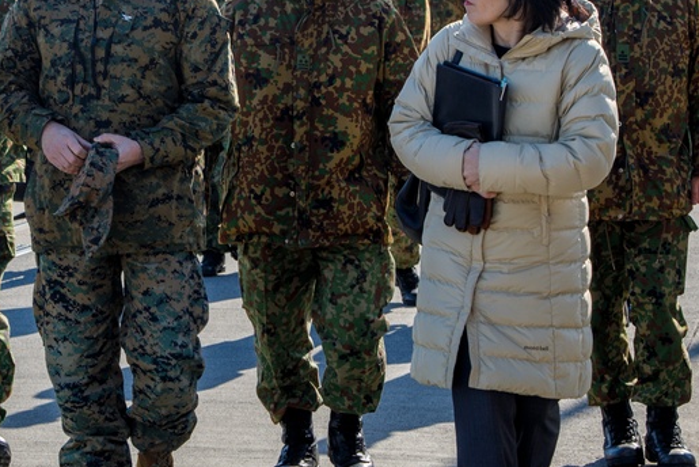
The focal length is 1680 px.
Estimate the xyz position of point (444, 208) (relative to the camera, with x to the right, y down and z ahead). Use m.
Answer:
(0.26, -0.07, 4.60)

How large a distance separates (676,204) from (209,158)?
173 inches

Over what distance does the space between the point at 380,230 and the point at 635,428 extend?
3.96ft

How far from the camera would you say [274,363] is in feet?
19.5

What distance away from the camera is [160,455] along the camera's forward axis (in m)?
5.18

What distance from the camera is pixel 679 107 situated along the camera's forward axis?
596cm

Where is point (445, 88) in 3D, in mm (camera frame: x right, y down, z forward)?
(265, -398, 4646)

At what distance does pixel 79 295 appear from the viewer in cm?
510

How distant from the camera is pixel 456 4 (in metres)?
14.7

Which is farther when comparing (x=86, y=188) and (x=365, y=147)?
(x=365, y=147)

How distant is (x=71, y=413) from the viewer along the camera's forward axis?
512cm

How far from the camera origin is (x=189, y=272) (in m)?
5.17

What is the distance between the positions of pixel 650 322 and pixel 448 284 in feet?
5.30

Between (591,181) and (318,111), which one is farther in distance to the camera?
(318,111)

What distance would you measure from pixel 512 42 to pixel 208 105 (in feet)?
3.32

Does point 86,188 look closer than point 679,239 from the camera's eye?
Yes

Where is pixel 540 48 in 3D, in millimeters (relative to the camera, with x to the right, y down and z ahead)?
(516, -500, 4562)

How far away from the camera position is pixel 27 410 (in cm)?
688

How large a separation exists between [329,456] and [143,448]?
1.17 m

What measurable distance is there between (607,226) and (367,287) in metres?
0.89

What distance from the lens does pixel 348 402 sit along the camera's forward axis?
5823mm
